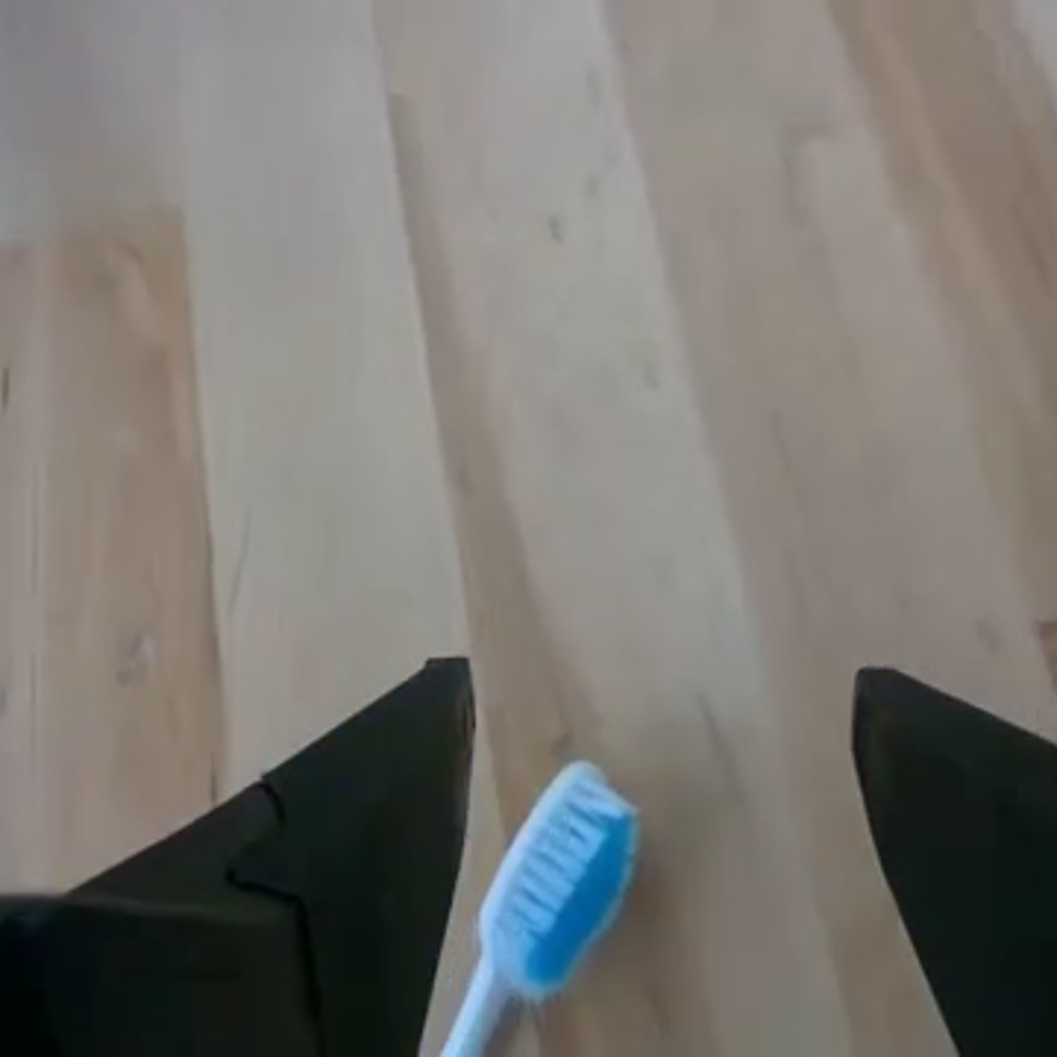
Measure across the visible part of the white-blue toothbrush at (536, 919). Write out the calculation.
Physical size ≈ 1.7 cm
Edges: (489, 896), (592, 947)
Apparent size = sqrt((592 - 489)^2 + (947 - 896)^2) = 115 px
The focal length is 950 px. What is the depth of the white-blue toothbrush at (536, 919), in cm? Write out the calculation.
Depth = focal length * physical size / apparent size = 950 * 1.7 / 115 = 14.0 cm
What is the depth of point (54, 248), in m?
0.190
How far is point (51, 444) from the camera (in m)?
0.180
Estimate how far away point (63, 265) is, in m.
0.189
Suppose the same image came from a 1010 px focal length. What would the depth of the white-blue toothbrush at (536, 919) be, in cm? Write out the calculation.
Depth = focal length * physical size / apparent size = 1010 * 1.7 / 115 = 14.9 cm
